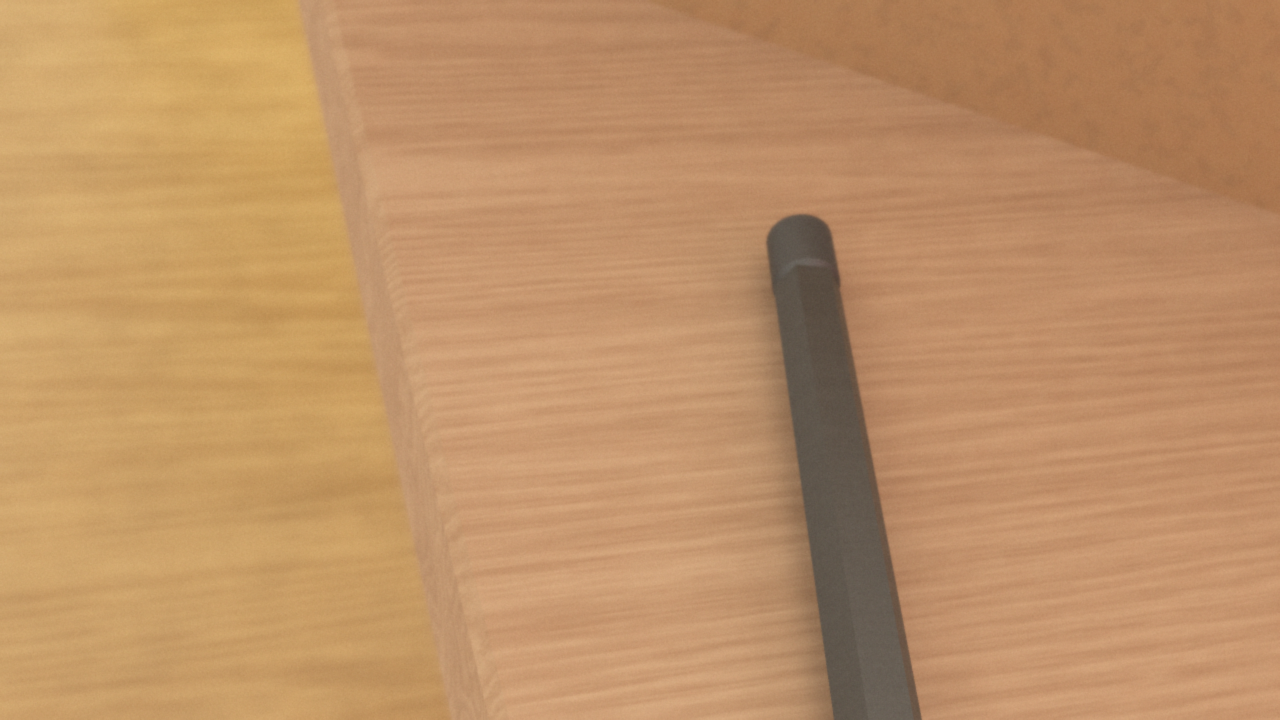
How far into the scene is pixel (1100, 19), counting from the camera?
=> Pixel (1100, 19) appears at a camera distance of 0.287 m.
Looking at this photo, what's the depth of pixel (1140, 111)?
=> Pixel (1140, 111) is at a depth of 0.293 m.
If I drew a straight line from pixel (907, 716) to pixel (781, 136), how long would it be?
=> The Euclidean distance from pixel (907, 716) to pixel (781, 136) measures 0.136 m.
I'd like to know which is nearer the camera: pixel (781, 136) or pixel (1208, 663).
=> In this photo, of pixel (781, 136) and pixel (1208, 663), the one closer to the camera is pixel (1208, 663).
which one is more distant pixel (907, 716) or pixel (545, 487)
=> Checking pixel (907, 716) against pixel (545, 487), the farther from the camera turns out to be pixel (545, 487).
In this picture, how far from the camera is pixel (784, 46)?
=> In this image, the depth of pixel (784, 46) is roughly 0.317 m.
